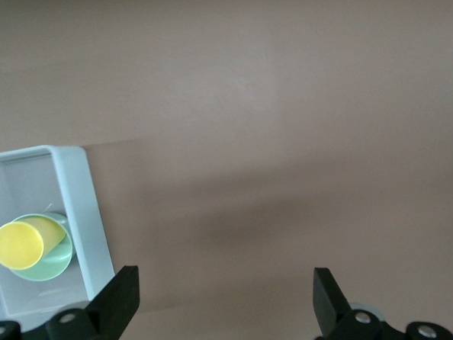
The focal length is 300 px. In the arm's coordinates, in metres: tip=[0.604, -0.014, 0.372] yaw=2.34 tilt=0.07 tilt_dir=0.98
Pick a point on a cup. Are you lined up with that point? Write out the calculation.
Cup: at (21, 245)
Where the gripper would land: (237, 161)
Error right in the image ~ -0.330 m
Error up in the image ~ -0.105 m
Image right, in the arm's axes = (cos(yaw), sin(yaw)) = (cos(2.34), sin(2.34)) = (-0.696, 0.718)
Image up, in the arm's axes = (-sin(yaw), cos(yaw)) = (-0.718, -0.696)
Move = error right * image right + error up * image up = -0.330 * (-0.696, 0.718) + (-0.105) * (-0.718, -0.696) = (0.305, -0.164) m
New position = tip + move = (0.604, -0.014) + (0.305, -0.164) = (0.909, -0.178) m
Length of the move = sqrt(0.305**2 + (-0.164)**2) = 0.346 m
Lined up (within 0.02 m)? 0.346 >= 0.02, so no
